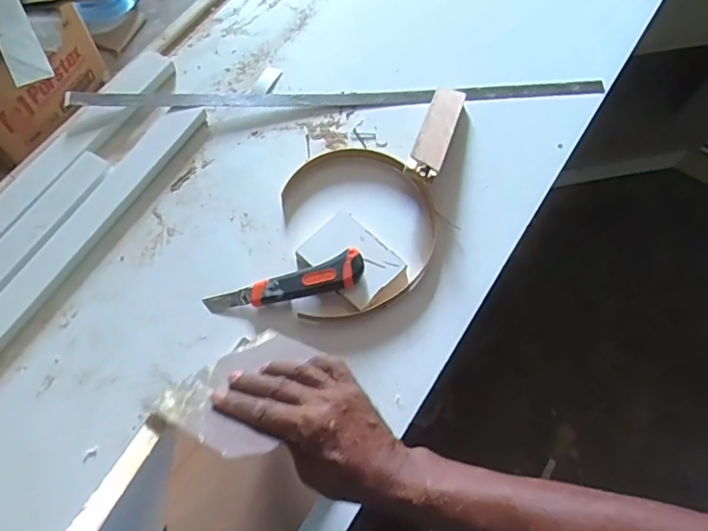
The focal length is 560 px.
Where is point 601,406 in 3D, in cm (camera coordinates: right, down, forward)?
(63.8, 36.3, 144.5)

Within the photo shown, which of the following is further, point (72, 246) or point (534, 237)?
point (534, 237)

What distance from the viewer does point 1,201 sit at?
702mm

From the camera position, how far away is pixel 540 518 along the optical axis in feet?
1.27

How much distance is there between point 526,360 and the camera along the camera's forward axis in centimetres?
143.7

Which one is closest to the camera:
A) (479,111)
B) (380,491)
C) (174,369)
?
(380,491)

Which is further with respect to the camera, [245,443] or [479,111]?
[479,111]

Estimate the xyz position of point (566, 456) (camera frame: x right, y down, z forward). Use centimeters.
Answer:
(52.0, 46.5, 137.2)

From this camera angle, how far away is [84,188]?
713mm

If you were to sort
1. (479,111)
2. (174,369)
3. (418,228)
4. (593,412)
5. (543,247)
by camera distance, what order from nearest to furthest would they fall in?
(174,369), (418,228), (479,111), (593,412), (543,247)

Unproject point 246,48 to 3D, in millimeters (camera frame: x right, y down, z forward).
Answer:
(-161, -322, 835)

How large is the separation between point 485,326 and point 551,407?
0.845 feet

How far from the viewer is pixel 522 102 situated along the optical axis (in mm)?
822

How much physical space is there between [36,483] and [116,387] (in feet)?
0.40

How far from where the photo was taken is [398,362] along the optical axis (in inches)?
25.33

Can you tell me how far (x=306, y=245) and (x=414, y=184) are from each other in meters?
0.16

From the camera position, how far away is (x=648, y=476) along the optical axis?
143.8 cm

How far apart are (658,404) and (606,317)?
30.7cm

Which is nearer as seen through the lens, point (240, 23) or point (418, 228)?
point (418, 228)

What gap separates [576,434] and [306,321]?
3.342 ft

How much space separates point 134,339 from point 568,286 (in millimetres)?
1251

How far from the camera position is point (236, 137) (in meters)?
0.77

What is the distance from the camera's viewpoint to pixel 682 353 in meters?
1.45
